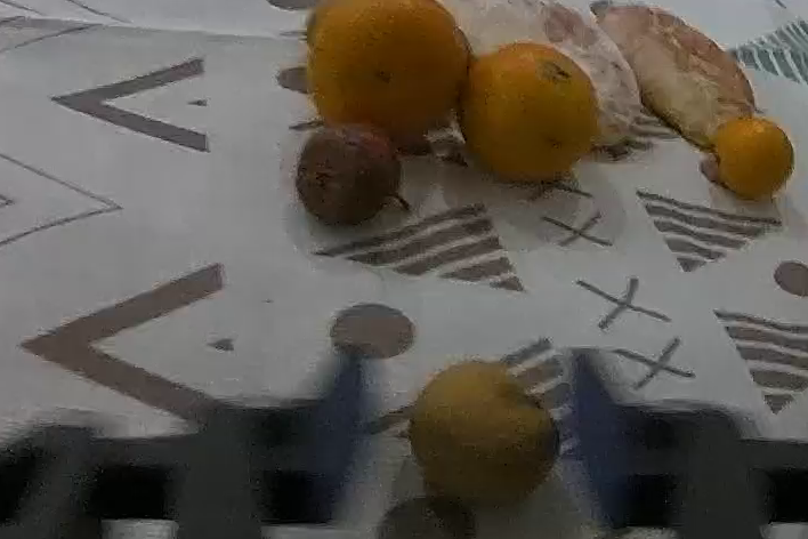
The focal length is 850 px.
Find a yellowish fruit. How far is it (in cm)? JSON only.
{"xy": [481, 432], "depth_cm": 14.0}
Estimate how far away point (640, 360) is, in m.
0.195
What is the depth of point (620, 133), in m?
0.259
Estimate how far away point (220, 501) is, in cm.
7.6
